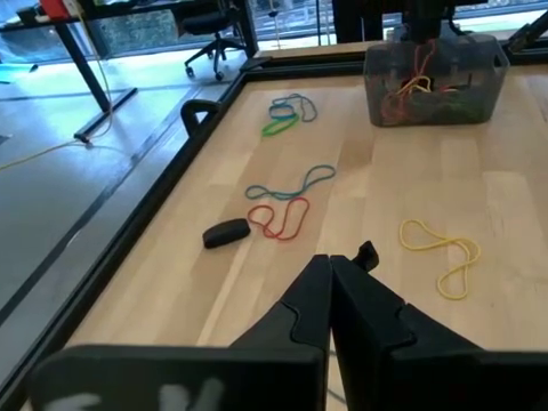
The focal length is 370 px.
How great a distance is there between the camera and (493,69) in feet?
1.617

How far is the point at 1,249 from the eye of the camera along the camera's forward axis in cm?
201.4

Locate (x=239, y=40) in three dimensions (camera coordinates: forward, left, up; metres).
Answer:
(3.191, 0.296, 1.416)

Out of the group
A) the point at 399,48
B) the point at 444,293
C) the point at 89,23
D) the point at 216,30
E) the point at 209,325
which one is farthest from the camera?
the point at 89,23

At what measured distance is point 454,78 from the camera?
2.005 ft

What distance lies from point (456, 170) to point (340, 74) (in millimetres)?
362

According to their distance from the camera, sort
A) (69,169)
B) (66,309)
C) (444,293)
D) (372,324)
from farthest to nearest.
(69,169) → (66,309) → (444,293) → (372,324)

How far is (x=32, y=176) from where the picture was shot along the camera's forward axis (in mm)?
2556

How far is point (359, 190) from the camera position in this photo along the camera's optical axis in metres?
0.479

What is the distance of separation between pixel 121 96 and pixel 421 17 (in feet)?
10.428

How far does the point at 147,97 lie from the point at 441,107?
3040 millimetres

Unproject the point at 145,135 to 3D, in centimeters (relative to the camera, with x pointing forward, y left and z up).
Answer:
(266.4, 91.1, 49.9)

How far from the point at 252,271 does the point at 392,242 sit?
0.519 feet

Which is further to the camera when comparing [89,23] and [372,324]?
[89,23]

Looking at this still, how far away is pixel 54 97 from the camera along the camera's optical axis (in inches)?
141.67

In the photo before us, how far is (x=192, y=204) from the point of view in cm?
52.6

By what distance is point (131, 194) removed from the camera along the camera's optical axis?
215.2cm

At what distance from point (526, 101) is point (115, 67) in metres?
4.063

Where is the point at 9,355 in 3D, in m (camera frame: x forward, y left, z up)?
(1.478, 1.043, -0.593)

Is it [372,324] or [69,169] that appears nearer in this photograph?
[372,324]

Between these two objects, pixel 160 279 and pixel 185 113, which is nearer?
pixel 160 279

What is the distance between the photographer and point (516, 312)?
0.317m

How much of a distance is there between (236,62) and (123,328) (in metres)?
3.251
